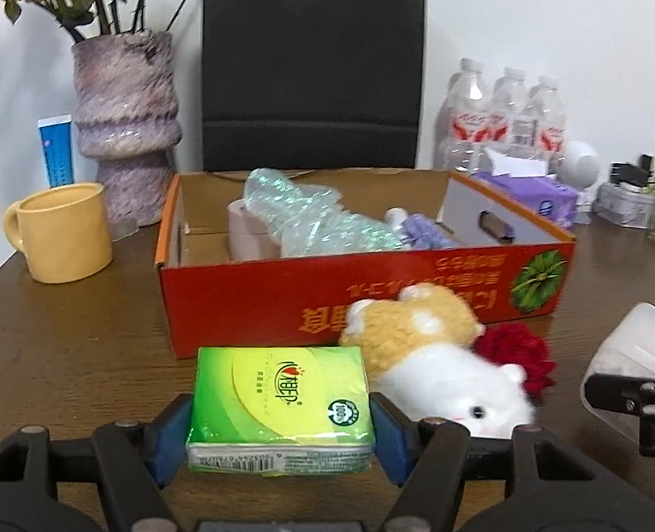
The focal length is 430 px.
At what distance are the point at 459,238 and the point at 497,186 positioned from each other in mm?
97

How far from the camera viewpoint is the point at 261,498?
185 mm

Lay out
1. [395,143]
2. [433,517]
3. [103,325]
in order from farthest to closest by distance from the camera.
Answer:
1. [395,143]
2. [103,325]
3. [433,517]

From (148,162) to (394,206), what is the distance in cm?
30.4

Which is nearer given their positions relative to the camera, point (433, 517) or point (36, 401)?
point (433, 517)

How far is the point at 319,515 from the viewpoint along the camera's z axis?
7.03 inches

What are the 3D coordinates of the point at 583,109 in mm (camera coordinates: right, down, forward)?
(466, -286, 649)

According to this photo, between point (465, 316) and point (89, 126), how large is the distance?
445mm

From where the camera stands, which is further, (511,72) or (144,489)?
(511,72)

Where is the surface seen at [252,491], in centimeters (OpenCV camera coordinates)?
(-3.5, 11.0, 18.9)

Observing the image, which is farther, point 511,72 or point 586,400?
point 511,72

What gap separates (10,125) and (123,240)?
1.016 ft

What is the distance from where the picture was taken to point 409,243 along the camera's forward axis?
1.406ft

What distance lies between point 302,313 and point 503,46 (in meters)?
0.57

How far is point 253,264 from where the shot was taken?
0.839 ft

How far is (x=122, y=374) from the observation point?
0.26 m

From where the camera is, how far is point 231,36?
16.70 inches

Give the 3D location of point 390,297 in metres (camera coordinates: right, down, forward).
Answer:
(0.043, 0.021, 0.296)

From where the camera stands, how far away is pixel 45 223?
337 mm

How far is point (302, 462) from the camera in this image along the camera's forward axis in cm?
12.9

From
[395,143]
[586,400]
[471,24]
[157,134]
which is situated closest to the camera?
[586,400]

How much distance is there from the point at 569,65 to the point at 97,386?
806 millimetres

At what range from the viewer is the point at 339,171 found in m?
0.49
